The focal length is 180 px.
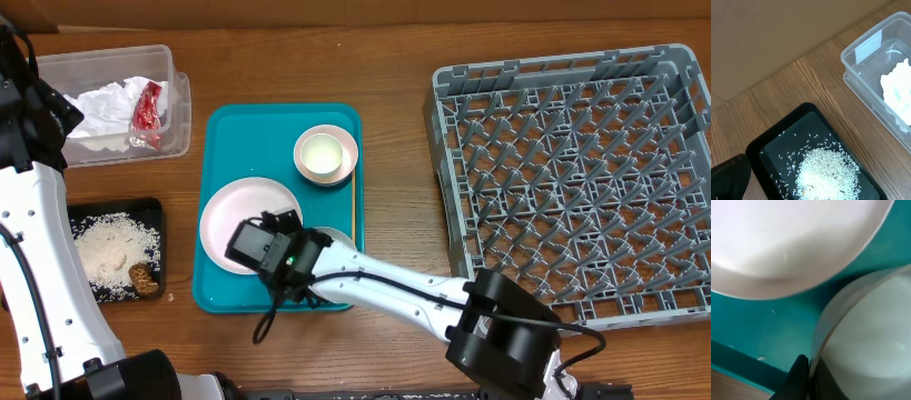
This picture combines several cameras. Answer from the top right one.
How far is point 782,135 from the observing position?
447 mm

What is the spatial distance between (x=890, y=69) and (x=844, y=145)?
223 mm

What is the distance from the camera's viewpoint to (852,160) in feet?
1.264

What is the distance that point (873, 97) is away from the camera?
1.170 feet

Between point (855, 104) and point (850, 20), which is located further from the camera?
point (850, 20)

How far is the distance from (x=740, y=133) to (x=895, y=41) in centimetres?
46.4

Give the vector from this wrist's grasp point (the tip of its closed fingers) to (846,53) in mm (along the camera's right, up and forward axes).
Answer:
(64, 134, 288)

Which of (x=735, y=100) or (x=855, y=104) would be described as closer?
(x=855, y=104)

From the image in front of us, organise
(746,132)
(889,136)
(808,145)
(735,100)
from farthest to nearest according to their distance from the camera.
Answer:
(735,100), (746,132), (808,145), (889,136)

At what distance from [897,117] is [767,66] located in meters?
0.345

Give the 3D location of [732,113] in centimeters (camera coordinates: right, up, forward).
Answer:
(-20.3, -3.5, 51.0)

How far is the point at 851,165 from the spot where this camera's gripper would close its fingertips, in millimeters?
316

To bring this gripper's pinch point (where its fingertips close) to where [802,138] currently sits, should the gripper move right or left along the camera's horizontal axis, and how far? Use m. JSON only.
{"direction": "left", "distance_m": 0.032}

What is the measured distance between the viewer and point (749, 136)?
472mm

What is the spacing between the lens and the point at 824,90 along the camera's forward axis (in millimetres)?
468

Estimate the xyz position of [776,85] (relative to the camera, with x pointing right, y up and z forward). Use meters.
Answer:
(-0.092, 0.038, 0.509)

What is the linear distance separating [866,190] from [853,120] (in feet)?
0.496

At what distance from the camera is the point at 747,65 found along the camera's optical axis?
1.502 ft

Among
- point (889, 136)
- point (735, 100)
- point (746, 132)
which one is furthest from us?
point (735, 100)

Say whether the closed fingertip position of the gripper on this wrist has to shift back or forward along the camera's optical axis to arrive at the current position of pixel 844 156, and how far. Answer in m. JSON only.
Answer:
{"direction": "forward", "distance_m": 0.298}

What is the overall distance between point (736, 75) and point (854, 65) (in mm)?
287

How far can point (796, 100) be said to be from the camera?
0.476 m

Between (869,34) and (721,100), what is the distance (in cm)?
41.2

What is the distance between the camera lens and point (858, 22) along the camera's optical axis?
522 mm

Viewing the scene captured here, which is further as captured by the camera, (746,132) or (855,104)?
(746,132)

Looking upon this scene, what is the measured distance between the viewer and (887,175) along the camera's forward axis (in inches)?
14.15

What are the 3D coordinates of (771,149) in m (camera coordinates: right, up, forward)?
(-0.091, -0.116, 0.441)
